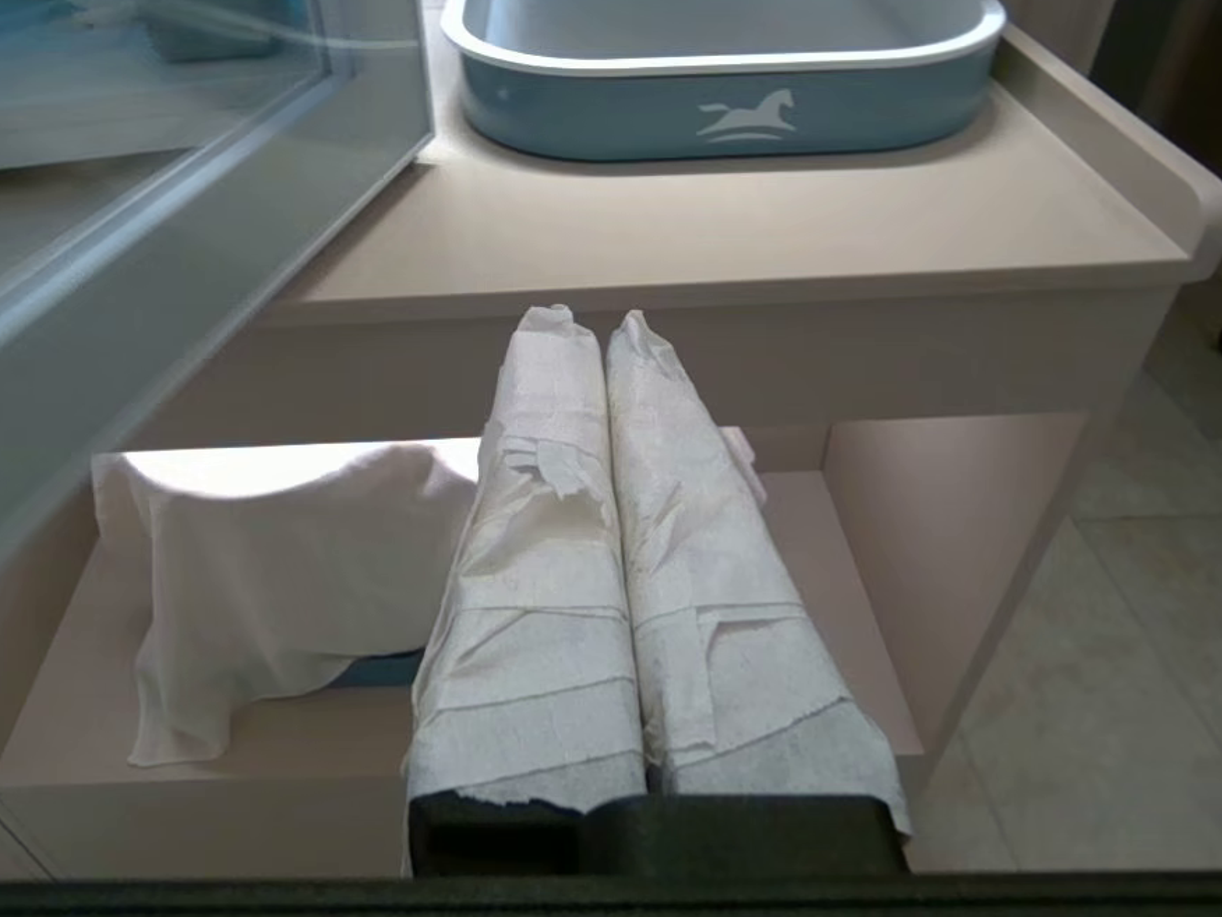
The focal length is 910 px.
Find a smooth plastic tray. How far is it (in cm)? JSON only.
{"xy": [681, 35], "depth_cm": 68.4}
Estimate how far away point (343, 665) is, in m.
0.804
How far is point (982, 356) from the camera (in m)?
0.481
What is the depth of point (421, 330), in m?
0.452
